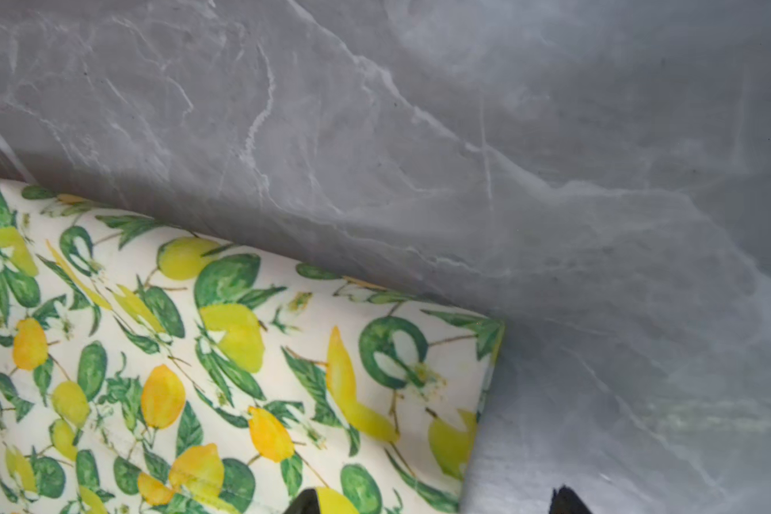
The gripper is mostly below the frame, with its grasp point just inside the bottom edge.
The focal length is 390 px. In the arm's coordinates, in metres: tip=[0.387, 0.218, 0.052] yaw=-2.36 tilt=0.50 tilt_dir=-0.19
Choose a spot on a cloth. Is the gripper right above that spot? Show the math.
Cloth: at (144, 376)
Spot straight below the gripper: (454, 480)
Offset right in the image ≈ -0.137 m
Offset up in the image ≈ 0.014 m
Image right, in the arm's axes = (cos(yaw), sin(yaw)) = (cos(-2.36), sin(-2.36)) = (-0.710, -0.704)
Image up, in the arm's axes = (-sin(yaw), cos(yaw)) = (0.704, -0.710)
Move = offset right × image right + offset up × image up = -0.137 × (-0.710, -0.704) + 0.014 × (0.704, -0.710) = (0.107, 0.087) m
New position = tip + move = (0.387, 0.218) + (0.107, 0.087) = (0.494, 0.305) m
Length of the move = √(0.107² + 0.087²) = 0.138 m
Lined up (within 0.02 m)? 0.138 ≥ 0.02, so no
